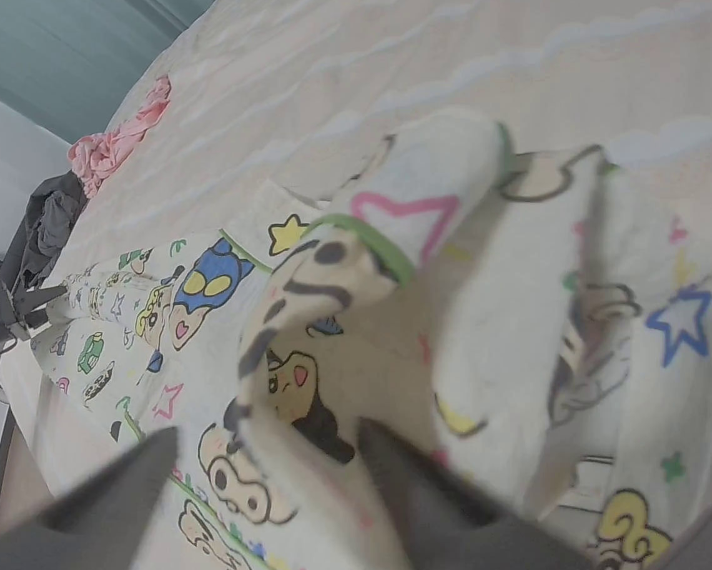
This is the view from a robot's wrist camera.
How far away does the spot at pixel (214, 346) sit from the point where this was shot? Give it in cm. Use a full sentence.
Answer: The range from the camera to the spot at pixel (214, 346) is 13.1 cm.
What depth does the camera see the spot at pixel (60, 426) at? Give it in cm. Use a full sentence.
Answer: The distance between the lens and the spot at pixel (60, 426) is 24.5 cm.
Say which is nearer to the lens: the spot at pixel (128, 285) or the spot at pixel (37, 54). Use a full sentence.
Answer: Between the spot at pixel (128, 285) and the spot at pixel (37, 54), the lens is nearest to the spot at pixel (128, 285).
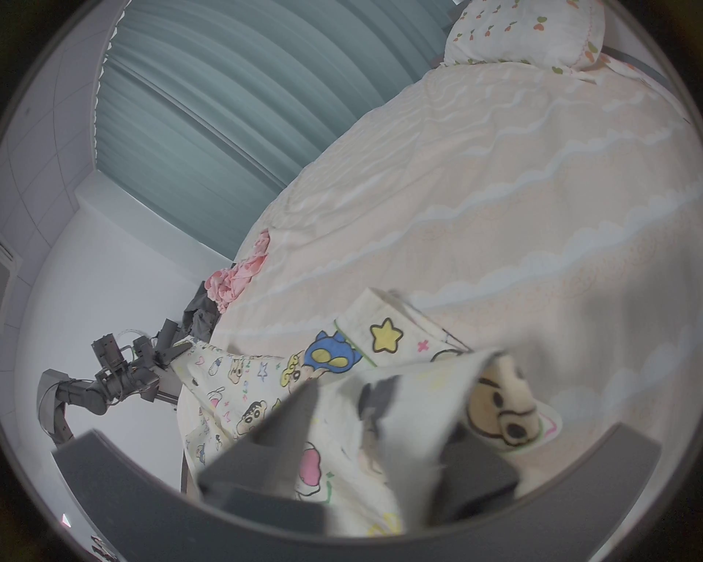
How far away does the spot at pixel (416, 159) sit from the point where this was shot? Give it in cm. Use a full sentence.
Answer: The range from the camera to the spot at pixel (416, 159) is 21.5 cm.
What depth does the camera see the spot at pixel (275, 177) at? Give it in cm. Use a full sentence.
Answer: The distance between the lens and the spot at pixel (275, 177) is 135.2 cm.
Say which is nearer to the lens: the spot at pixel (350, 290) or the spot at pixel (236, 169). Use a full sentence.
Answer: Between the spot at pixel (350, 290) and the spot at pixel (236, 169), the lens is nearest to the spot at pixel (350, 290).
